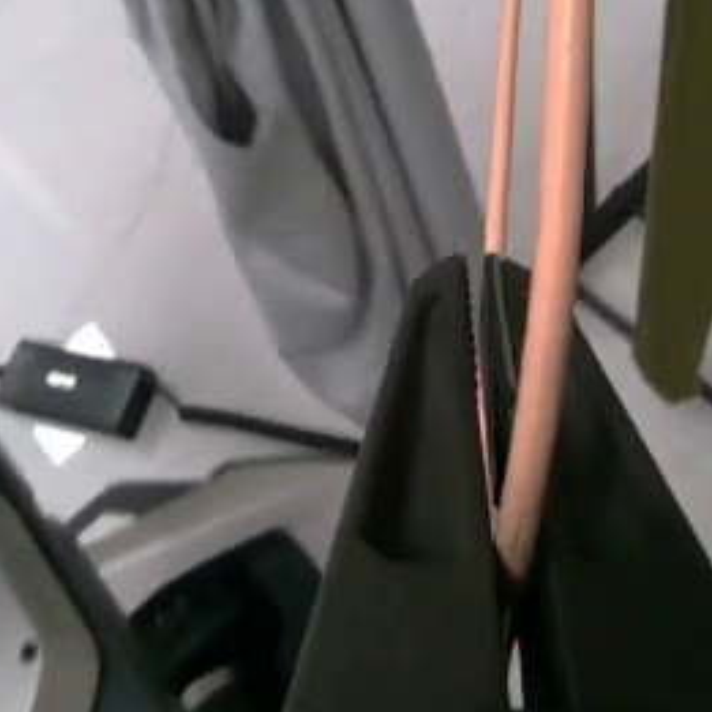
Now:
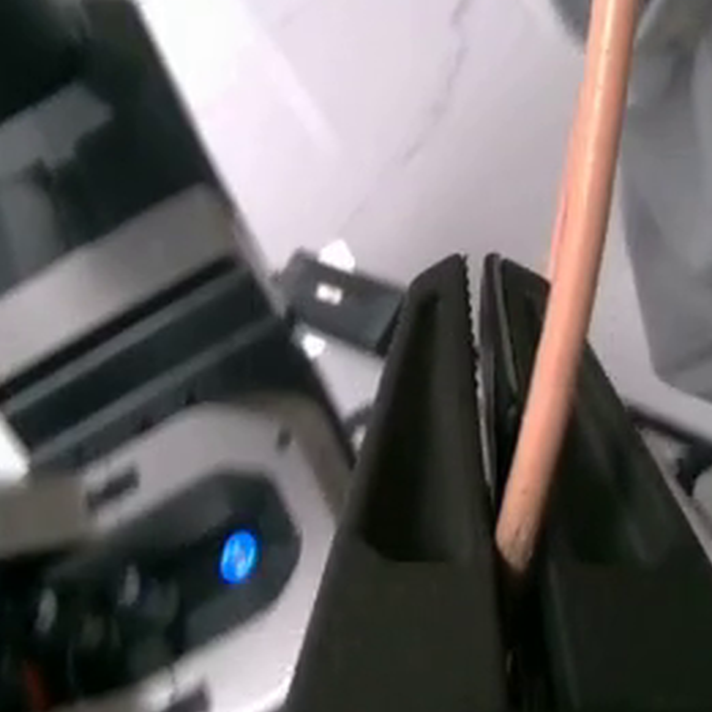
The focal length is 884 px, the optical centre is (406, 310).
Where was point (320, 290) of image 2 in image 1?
[51, 377]
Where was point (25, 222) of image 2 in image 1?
out of view
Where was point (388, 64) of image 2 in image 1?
[102, 137]
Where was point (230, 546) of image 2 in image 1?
out of view
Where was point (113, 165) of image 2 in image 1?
out of view
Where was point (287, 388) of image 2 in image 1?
out of view
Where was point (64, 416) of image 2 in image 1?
out of view
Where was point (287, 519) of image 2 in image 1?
out of view
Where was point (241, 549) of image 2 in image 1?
out of view
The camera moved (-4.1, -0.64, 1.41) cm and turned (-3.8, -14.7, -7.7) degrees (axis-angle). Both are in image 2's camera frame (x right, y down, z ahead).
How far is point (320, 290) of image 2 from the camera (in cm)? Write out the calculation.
In image 1: (51, 377)
Lens distortion: small
Without the rotation = (51, 377) rotated by (3.8, 14.7, 7.7) degrees = (293, 285)
Disparity in x = 293 - 320 = -27 px
Pixels from centre = 293 - 406 = -113 px
Depth = (focal length × move right - pixels from centre × move ahead) / disparity = (884 × (-4.1) - (-113) × 1.41) / (-27) = (-3624.4 - (-159.33)) / (-27) = -3465.07 / (-27) = 128.3 cm
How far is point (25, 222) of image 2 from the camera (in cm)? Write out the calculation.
In image 1: out of view, so can't triangulate
Depth ≈ 48.2 cm
